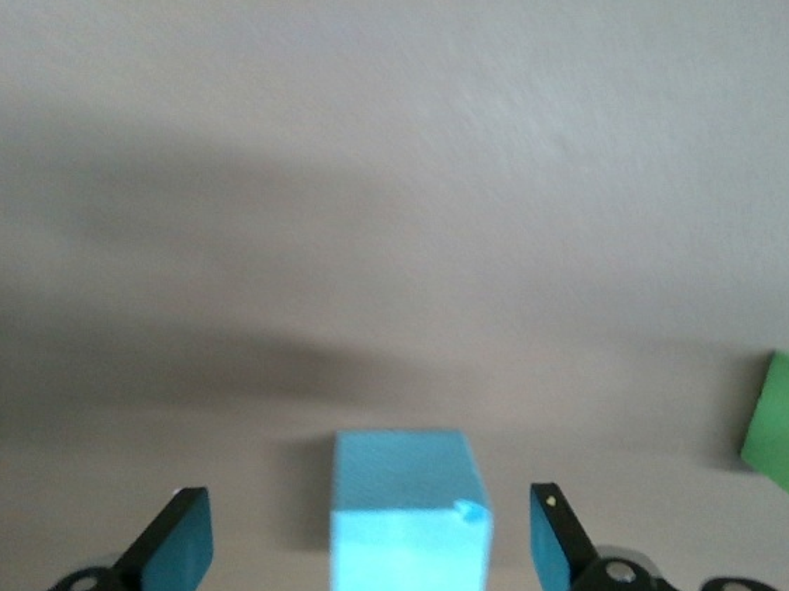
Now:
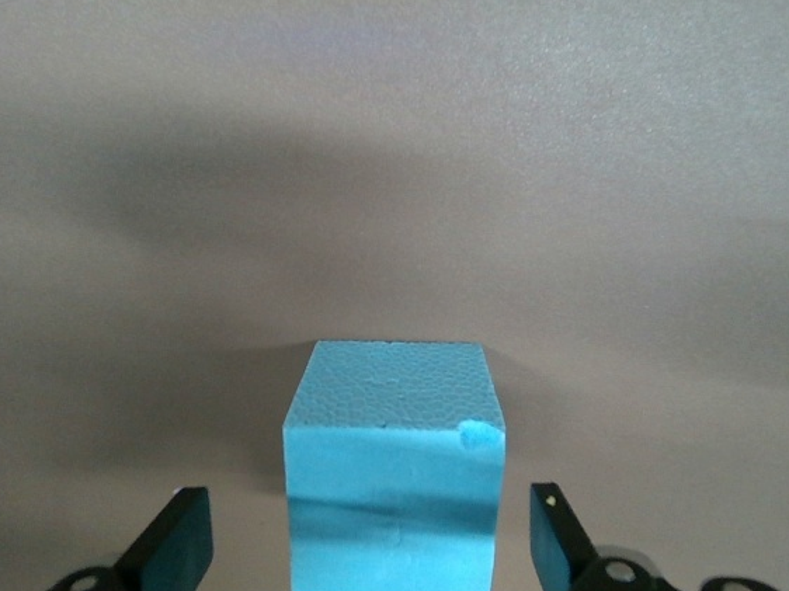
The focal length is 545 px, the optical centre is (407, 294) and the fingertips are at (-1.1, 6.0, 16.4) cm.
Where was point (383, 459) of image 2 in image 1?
[403, 532]
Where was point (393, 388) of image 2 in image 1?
[404, 474]
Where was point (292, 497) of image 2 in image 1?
[338, 563]
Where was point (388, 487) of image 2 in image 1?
[406, 554]
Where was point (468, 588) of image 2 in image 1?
out of view
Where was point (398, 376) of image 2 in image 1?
[406, 464]
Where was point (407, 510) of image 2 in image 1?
[419, 570]
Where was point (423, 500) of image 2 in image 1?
[430, 562]
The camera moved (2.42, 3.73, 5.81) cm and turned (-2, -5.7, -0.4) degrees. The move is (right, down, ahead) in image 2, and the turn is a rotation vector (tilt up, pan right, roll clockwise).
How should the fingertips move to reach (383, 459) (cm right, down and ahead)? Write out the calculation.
In image 1: (403, 532)
Lens distortion: small
Without the rotation = (403, 532) rotated by (2, 5.7, 0.4) degrees = (455, 511)
Shift in x = 455 - 383 = 72 px
Pixels from centre = 455 - 407 = 48 px
Depth = (focal length * move right - pixels from centre * move ahead) / shift = (545 * 2.42 - 48 * 5.81) / 72 = (1318.9 - 278.88) / 72 = 1040.02 / 72 = 14.4 cm
Right of the camera = (x - centre x) * depth / focal length = (383 - 407) * 14.4 / 545 = -0.6 cm
Down from the camera = (y - centre y) * depth / focal length = (459 - 294) * 14.4 / 545 = 4.4 cm
Offset = (right, down, depth) - fingertips = (-0.6, 4.4, 14.4) - (-1.1, 6.0, 16.4) = (0.5, -1.6, -2.0) cm
Would closing now pinch that exact spot? no
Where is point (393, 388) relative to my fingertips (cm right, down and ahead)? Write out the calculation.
In image 1: (404, 474)
Lens distortion: small
Without the rotation = (404, 474) rotated by (2, 5.7, 0.4) degrees = (457, 454)
Shift in y = 454 - 388 = 66 px
Pixels from centre = 454 - 294 = 160 px
Depth = (focal length * move down - pixels from centre * move ahead) / shift = (545 * 3.73 - 160 * 5.81) / 66 = (2032.85 - 929.6) / 66 = 1103.25 / 66 = 16.7 cm
Right of the camera = (x - centre x) * depth / focal length = (393 - 407) * 16.7 / 545 = -0.4 cm
Down from the camera = (y - centre y) * depth / focal length = (388 - 294) * 16.7 / 545 = 2.9 cm
Offset = (right, down, depth) - fingertips = (-0.4, 2.9, 16.7) - (-1.1, 6.0, 16.4) = (0.7, -3.1, 0.3) cm
Would closing now pinch that exact spot? no
